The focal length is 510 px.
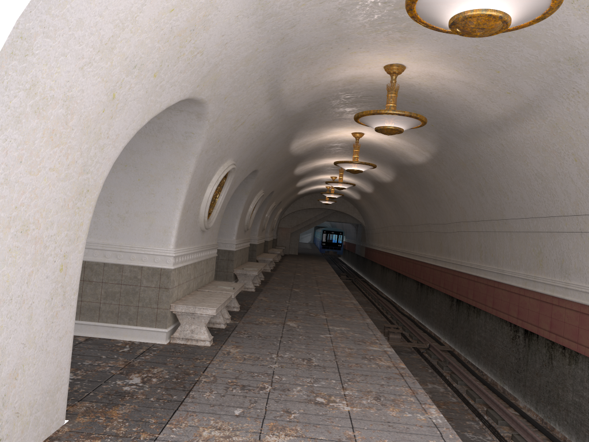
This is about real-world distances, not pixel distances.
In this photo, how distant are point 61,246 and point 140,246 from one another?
10.3ft

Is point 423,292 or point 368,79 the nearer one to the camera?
point 368,79

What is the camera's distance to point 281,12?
182 inches

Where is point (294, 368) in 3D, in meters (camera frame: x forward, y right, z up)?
(6.02, 0.00, -1.73)

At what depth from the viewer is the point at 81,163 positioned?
3498 mm

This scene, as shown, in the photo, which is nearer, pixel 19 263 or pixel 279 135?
pixel 19 263

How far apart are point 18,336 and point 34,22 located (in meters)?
1.84

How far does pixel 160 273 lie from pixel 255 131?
2793 millimetres

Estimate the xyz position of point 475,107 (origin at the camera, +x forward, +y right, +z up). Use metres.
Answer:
(7.67, 2.73, 1.70)

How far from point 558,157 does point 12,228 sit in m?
6.59

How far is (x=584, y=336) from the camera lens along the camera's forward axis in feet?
22.8

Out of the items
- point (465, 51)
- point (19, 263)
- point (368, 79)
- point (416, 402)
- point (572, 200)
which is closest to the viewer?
point (19, 263)

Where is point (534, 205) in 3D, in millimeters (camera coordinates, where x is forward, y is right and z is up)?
(8218, 3869, 246)

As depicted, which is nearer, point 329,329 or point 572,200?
point 572,200

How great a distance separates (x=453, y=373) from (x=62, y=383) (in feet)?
28.3

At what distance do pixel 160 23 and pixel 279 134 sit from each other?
6.24 meters

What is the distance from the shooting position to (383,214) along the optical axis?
22868 millimetres

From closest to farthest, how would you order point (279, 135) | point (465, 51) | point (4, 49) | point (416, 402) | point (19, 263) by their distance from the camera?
point (4, 49) < point (19, 263) < point (416, 402) < point (465, 51) < point (279, 135)

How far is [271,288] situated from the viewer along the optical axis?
13640 mm

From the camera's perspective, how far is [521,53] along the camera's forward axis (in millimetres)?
5635

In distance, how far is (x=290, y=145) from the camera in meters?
11.4

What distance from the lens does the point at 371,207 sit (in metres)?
25.1

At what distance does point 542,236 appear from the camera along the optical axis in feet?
26.9
